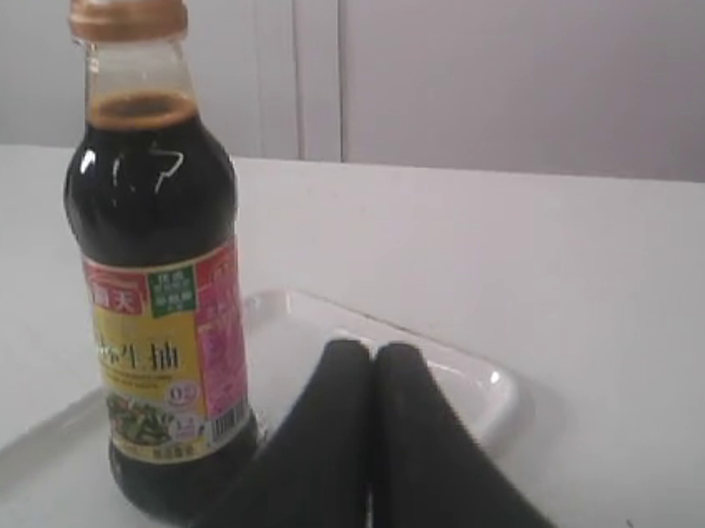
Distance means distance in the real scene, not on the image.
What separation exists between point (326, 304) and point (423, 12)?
27.52 inches

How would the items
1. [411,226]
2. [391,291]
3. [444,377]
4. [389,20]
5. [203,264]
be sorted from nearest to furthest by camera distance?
[203,264] → [444,377] → [391,291] → [411,226] → [389,20]

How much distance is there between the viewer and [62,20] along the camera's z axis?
1.213 meters

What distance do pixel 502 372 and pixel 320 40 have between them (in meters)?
0.804

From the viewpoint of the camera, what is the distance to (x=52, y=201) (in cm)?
71.5

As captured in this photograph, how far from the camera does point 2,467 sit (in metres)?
0.414

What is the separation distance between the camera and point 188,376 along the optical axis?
1.120ft

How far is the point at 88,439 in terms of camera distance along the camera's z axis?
17.14 inches

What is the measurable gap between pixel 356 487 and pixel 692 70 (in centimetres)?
113.0

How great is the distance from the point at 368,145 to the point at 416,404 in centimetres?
114.1

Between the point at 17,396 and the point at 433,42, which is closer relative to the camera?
the point at 17,396

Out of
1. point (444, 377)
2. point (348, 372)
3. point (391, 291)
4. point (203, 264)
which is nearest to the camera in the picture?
point (348, 372)

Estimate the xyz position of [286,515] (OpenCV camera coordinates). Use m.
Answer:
(-0.006, 0.022, 0.076)

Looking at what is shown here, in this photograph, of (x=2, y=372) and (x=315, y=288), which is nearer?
(x=2, y=372)

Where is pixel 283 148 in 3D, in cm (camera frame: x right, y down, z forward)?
(-10.6, -17.8, 125.1)

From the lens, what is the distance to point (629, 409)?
1.462 ft

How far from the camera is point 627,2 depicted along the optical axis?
105.2 cm

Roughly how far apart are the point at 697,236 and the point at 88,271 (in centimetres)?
47.1

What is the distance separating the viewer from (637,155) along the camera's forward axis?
45.30 inches

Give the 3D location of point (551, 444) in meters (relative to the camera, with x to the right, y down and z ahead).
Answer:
(0.100, 0.090, 0.424)

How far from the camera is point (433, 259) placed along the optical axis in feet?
1.973

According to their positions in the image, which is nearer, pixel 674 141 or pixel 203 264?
pixel 203 264

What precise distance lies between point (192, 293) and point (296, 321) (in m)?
0.207
